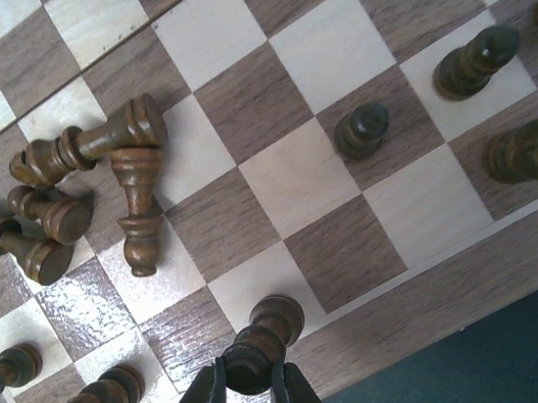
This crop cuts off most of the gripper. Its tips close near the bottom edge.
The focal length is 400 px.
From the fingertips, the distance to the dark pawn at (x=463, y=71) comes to 10.4 cm.
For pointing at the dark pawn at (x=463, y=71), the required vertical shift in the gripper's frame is up.
